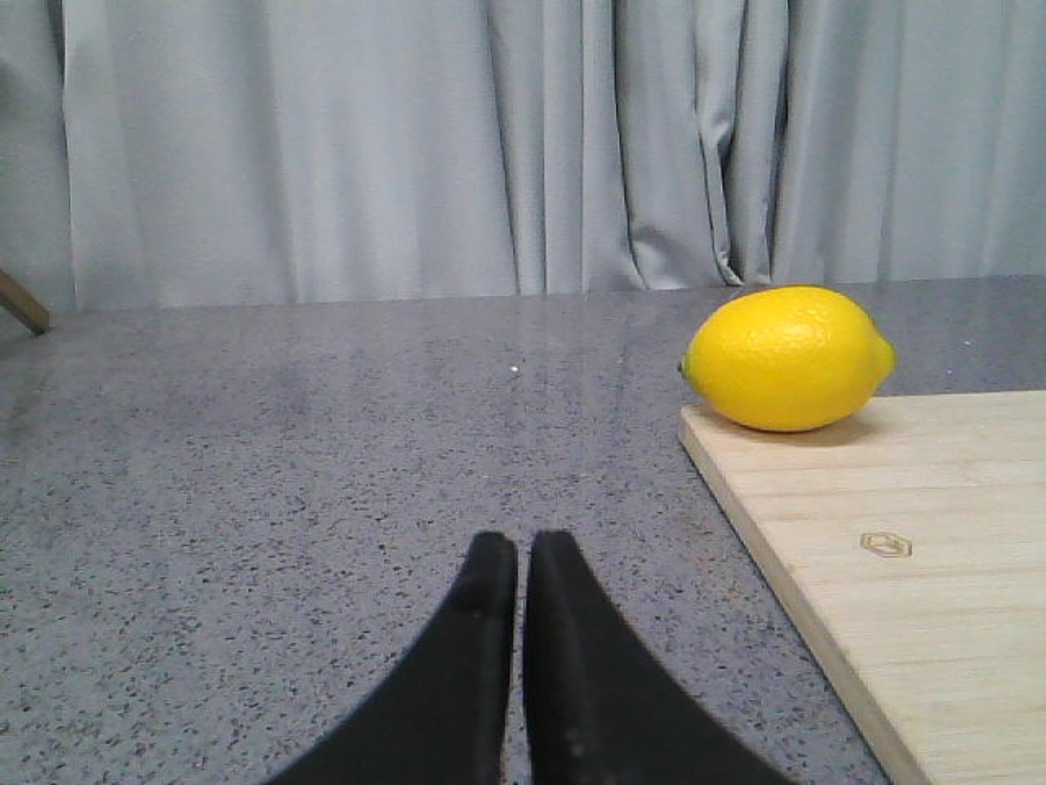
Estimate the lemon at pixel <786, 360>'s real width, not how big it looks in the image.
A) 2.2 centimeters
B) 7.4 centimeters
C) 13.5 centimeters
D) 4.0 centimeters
B) 7.4 centimeters
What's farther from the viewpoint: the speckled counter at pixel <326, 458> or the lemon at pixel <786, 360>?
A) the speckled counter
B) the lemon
A) the speckled counter
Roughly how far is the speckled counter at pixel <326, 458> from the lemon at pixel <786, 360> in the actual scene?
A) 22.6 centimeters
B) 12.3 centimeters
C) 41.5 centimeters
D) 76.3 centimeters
A) 22.6 centimeters
